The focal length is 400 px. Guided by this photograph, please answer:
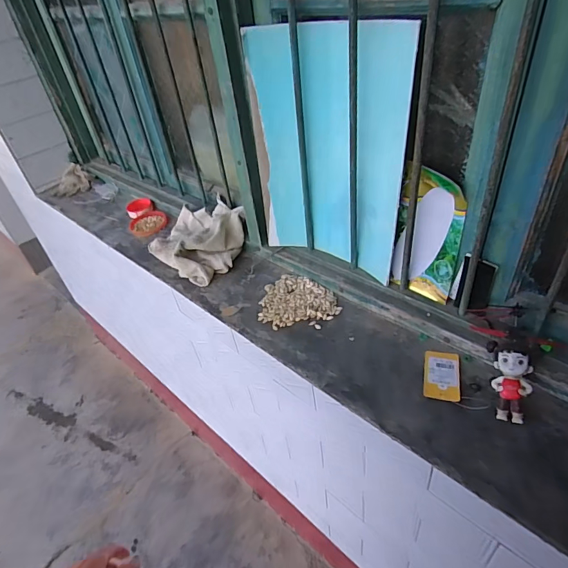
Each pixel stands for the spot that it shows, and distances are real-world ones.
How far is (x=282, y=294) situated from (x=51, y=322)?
5.901ft

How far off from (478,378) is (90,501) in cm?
136.5

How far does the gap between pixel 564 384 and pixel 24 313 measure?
236.5 centimetres

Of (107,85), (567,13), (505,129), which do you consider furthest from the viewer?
(107,85)

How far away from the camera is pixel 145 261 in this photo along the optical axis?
35.53 inches

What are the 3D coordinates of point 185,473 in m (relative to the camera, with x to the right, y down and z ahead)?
(-0.344, 0.660, 1.387)

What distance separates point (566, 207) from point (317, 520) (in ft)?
2.873

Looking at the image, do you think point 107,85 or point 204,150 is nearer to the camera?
point 204,150

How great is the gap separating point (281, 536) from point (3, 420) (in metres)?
1.230

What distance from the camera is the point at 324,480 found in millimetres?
804

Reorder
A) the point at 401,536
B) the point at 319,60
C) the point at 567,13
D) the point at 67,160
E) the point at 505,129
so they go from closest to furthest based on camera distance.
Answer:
the point at 567,13 < the point at 505,129 < the point at 319,60 < the point at 401,536 < the point at 67,160

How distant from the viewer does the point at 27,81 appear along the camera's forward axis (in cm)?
114.3

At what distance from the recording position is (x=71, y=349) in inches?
74.91

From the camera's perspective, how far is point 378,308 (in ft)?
2.185

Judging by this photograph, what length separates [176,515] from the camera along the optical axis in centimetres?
129.2

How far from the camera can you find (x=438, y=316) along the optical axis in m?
0.612

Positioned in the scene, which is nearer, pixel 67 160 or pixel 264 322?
pixel 264 322

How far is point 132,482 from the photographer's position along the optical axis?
1.386m

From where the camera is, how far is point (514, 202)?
48.2cm

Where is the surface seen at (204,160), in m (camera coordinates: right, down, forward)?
(-0.193, -0.299, 0.966)

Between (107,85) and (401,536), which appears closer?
(401,536)

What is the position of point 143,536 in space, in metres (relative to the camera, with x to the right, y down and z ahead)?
(-0.447, 0.804, 1.267)

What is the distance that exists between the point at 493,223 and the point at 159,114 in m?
0.780
